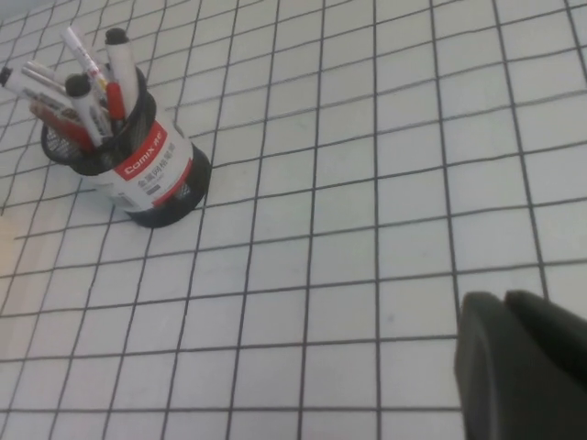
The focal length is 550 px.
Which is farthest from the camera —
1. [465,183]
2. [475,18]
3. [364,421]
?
[475,18]

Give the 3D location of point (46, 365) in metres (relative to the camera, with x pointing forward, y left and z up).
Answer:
(0.440, 0.189, -0.110)

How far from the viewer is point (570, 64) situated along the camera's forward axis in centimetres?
40.2

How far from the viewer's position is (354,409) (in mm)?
342

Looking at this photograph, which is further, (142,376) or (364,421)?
(142,376)

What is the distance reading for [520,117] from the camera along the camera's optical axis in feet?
1.30

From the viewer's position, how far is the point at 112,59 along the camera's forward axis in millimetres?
368

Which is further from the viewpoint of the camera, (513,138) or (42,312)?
(42,312)

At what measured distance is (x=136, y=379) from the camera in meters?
0.41

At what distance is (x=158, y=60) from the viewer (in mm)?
605

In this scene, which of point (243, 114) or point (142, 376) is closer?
point (142, 376)

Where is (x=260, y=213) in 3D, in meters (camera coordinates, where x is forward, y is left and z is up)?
(0.446, 0.021, 0.011)

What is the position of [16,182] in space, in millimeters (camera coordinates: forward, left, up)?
(580, 280, 45)

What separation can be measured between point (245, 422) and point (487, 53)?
32.9 cm

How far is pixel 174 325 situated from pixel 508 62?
322 millimetres

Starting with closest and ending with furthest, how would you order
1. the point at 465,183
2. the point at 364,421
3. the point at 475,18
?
the point at 364,421
the point at 465,183
the point at 475,18

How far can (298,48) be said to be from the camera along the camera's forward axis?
0.53 meters

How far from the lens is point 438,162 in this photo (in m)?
0.41

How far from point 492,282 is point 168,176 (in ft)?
0.80

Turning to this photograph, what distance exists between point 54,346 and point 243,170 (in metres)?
0.21

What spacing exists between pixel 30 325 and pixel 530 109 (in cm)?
42.8

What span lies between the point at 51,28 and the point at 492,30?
0.53 meters

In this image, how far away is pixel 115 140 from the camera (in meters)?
0.38
